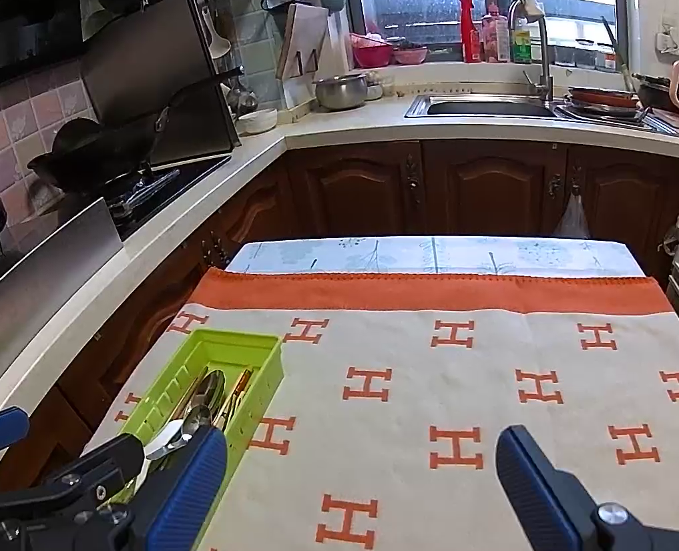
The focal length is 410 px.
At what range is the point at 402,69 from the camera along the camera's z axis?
1.36 m

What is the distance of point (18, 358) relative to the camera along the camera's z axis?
0.39 metres

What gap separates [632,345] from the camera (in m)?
0.38

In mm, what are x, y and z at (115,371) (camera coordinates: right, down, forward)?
(-330, 132, 523)

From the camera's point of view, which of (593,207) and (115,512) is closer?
(115,512)

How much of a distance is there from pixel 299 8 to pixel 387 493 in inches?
45.72

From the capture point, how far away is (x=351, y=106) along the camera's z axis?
1242 millimetres

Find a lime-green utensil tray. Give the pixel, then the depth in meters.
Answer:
(267,357), 0.396 meters

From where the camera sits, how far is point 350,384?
411mm

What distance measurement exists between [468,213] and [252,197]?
1.799 feet

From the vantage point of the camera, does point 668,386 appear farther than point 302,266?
No

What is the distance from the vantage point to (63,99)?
2.908ft

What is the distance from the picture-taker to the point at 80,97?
94.4 centimetres

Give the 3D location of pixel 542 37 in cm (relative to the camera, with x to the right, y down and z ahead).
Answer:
(64.4, -80.9, 105.8)

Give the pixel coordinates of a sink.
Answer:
(494,109)

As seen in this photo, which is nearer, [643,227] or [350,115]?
[643,227]

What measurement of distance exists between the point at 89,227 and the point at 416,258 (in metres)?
0.50

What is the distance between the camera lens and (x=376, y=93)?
1340mm

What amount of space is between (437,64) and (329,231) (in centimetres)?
77.3
